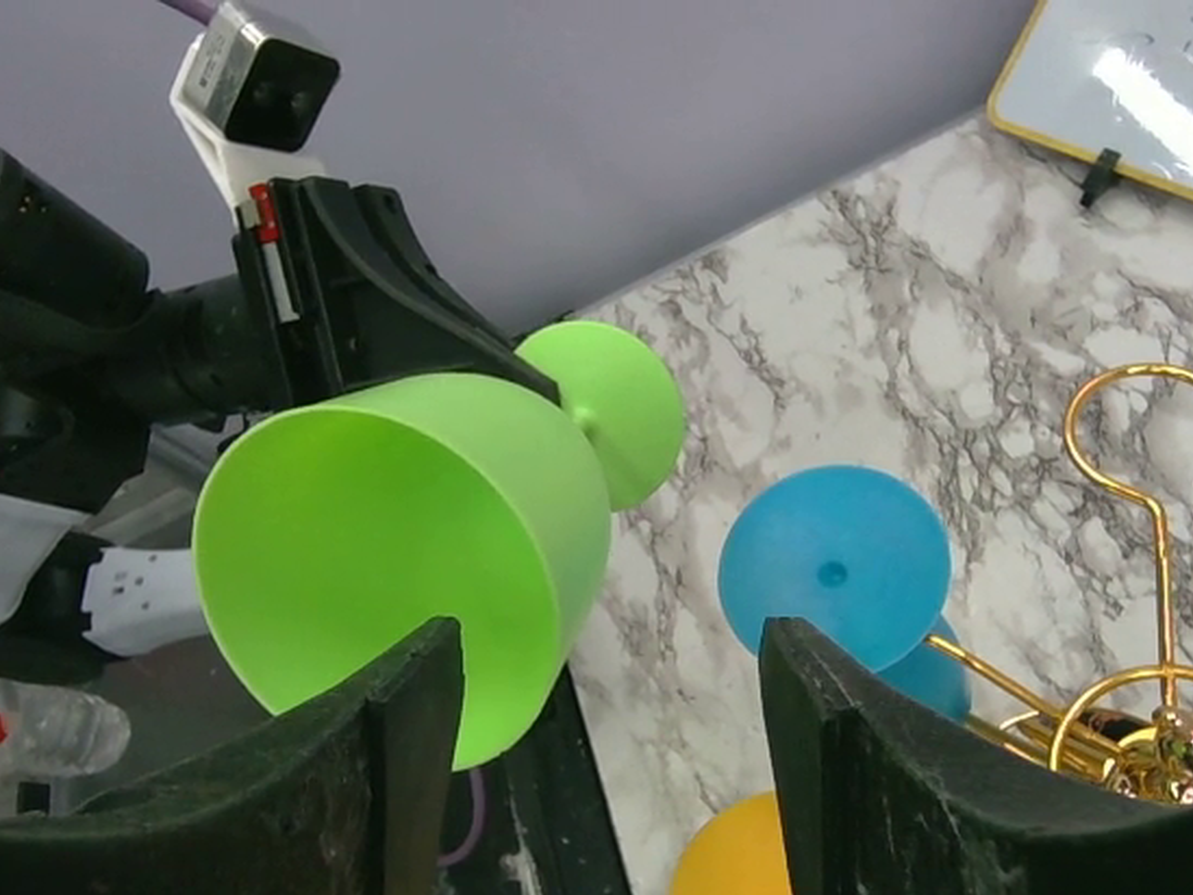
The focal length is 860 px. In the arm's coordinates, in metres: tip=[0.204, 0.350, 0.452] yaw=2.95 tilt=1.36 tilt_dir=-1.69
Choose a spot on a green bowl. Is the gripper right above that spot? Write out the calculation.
Green bowl: pixel (387, 544)
Going straight down, the gripper lands at: (867, 859)
Error right in the image ≈ -0.071 m
Error up in the image ≈ 0.041 m
Image right, in the arm's axes = (cos(yaw), sin(yaw)) = (cos(2.95), sin(2.95)) = (-0.982, 0.190)
Image up, in the arm's axes = (-sin(yaw), cos(yaw)) = (-0.190, -0.982)
Move = error right × image right + error up × image up = -0.071 × (-0.982, 0.190) + 0.041 × (-0.190, -0.982) = (0.062, -0.054) m
New position = tip + move = (0.204, 0.350) + (0.062, -0.054) = (0.266, 0.296) m
Distance to move = √(0.062² + (-0.054)²) = 0.082 m
Lined up (within 0.02 m)? 0.082 ≥ 0.02, so no
